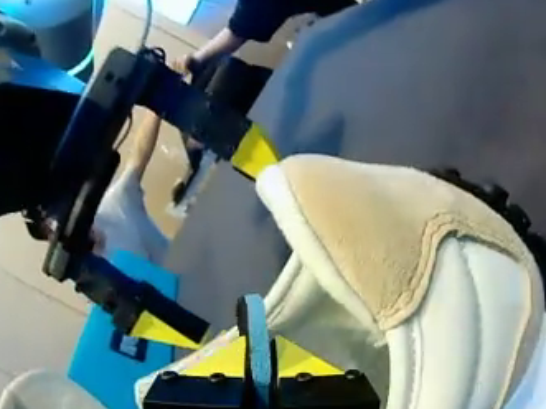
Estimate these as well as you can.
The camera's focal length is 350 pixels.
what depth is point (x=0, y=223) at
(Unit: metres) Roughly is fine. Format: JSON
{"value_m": 2.0}
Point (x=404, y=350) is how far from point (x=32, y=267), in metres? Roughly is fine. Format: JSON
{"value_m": 2.6}
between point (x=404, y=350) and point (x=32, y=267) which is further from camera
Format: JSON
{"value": "point (x=32, y=267)"}
